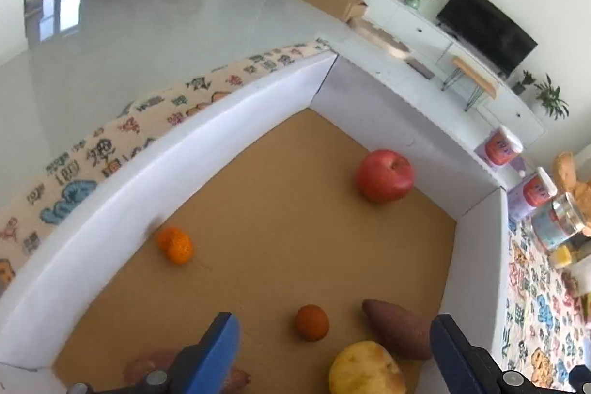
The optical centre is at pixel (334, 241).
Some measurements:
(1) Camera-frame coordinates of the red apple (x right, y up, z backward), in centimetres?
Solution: (6.1, 7.2, -33.2)
